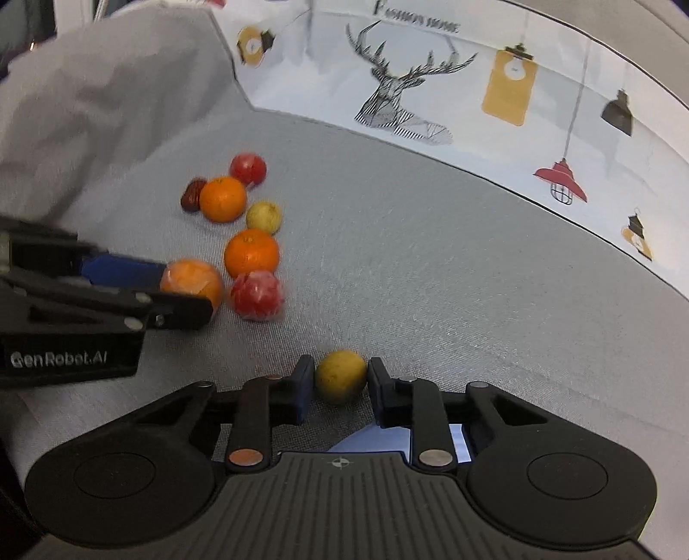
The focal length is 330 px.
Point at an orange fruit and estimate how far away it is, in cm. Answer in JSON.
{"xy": [252, 250], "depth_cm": 19.4}
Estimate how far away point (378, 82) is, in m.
0.383
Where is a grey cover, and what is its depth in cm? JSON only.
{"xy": [420, 265], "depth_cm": 23.2}
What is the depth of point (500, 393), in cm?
8.6
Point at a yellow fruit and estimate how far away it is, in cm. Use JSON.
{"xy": [340, 374], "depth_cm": 13.4}
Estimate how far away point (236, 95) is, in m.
0.347
